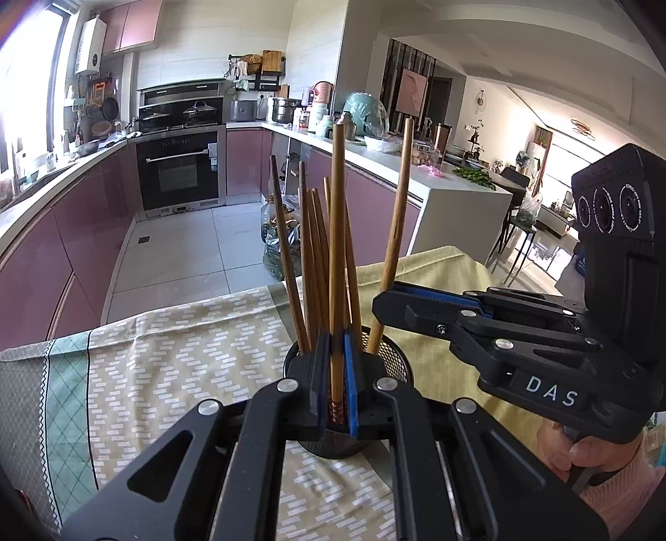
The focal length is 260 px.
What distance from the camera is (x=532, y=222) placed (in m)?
1.780

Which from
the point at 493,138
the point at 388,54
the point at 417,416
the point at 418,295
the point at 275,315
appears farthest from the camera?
the point at 493,138

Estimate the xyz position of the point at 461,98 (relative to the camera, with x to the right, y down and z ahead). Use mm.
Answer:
(2179, -2948, 3300)

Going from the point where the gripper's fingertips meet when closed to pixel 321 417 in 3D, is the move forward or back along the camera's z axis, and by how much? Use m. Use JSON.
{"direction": "back", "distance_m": 0.061}

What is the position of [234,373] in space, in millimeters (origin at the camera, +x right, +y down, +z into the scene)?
(-105, 109, 237)

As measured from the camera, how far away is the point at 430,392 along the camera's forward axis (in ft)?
0.818

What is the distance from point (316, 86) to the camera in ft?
4.606

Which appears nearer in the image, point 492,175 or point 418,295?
point 418,295

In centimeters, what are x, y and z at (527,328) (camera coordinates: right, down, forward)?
(7.8, 2.4, 8.1)

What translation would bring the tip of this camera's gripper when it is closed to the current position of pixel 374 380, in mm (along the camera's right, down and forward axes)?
(14, 5, -46)

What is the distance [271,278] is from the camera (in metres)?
1.483

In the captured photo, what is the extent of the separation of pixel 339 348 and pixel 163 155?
231.0 centimetres

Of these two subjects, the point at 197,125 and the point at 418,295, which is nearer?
the point at 418,295

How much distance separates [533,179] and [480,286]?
22.956 ft

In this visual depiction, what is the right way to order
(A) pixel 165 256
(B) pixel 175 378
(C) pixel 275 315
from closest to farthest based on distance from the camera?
(B) pixel 175 378
(C) pixel 275 315
(A) pixel 165 256

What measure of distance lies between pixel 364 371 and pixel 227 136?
2.307m

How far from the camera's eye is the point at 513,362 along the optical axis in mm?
65

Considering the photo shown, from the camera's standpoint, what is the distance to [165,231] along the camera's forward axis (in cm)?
174.1

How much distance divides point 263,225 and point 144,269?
89.9 cm

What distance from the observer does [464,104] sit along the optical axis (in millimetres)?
3371

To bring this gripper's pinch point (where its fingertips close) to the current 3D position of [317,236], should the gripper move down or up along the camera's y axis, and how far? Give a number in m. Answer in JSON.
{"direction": "up", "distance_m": 0.057}

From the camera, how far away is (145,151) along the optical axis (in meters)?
1.513

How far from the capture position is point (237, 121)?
1915 mm

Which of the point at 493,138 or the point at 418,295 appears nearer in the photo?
the point at 418,295

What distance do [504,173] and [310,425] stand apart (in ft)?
10.404

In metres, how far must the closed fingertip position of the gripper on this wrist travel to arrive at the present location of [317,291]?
0.038

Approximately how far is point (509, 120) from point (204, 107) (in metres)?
5.838
